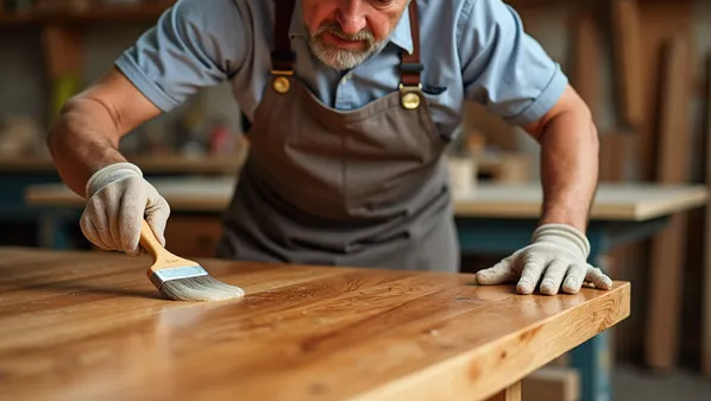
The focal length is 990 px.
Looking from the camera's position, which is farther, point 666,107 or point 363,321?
point 666,107

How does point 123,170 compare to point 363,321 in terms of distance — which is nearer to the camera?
point 363,321

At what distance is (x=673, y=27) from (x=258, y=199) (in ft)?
10.6

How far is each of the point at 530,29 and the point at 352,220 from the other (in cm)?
317

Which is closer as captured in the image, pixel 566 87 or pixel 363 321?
pixel 363 321

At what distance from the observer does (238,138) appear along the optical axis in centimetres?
547

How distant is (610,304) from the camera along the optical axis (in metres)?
1.36

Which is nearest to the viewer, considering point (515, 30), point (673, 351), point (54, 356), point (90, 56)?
point (54, 356)

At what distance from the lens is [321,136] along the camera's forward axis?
187 cm

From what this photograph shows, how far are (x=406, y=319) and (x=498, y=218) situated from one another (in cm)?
184

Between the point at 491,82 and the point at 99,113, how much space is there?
71cm

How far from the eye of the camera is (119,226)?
1.39 m

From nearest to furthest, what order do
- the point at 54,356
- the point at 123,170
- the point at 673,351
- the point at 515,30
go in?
the point at 54,356 < the point at 123,170 < the point at 515,30 < the point at 673,351

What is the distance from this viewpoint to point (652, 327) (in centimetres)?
460

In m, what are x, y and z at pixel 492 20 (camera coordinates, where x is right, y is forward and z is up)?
(0.25, 1.80, 0.33)

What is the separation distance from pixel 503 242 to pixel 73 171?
159cm

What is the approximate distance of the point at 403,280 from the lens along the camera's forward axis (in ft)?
4.83

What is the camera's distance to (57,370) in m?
0.88

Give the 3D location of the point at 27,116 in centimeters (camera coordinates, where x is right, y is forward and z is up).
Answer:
(-209, 630, 54)

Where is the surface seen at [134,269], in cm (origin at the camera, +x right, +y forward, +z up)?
(-36, 160, -11)

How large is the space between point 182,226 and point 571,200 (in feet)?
6.13

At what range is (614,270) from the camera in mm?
4649

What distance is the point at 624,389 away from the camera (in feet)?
13.9
